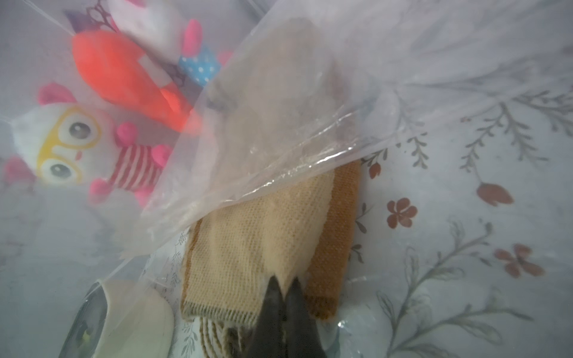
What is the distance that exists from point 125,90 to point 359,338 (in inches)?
16.05

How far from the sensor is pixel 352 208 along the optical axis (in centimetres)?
12.3

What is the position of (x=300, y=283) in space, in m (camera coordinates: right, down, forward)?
(0.008, 0.047, 0.094)

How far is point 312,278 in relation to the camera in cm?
10.0

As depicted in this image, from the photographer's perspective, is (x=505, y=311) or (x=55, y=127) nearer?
(x=505, y=311)

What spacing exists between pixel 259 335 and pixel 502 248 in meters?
0.10

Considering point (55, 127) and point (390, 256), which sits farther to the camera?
point (55, 127)

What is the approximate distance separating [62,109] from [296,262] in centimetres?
38.8

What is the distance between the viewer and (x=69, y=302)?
1.284 ft

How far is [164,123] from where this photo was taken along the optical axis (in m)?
0.36

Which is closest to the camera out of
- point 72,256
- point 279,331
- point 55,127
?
point 279,331

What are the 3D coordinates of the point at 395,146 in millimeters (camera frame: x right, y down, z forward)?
(77, -19, 138)

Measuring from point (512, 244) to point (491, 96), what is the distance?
77 mm

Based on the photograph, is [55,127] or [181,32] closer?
[55,127]

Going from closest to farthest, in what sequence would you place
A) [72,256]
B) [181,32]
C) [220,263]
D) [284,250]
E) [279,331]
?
[279,331] < [284,250] < [220,263] < [181,32] < [72,256]

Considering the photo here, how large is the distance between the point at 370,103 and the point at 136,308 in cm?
31.0

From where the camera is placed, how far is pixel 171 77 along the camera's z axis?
1.140ft

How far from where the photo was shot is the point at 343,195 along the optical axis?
4.89 inches

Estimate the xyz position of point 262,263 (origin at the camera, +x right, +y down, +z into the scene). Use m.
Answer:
(-0.011, 0.042, 0.104)

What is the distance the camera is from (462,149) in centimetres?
11.0

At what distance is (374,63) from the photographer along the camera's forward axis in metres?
0.18

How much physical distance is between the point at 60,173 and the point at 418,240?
42.6 centimetres

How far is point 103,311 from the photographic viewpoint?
217 millimetres
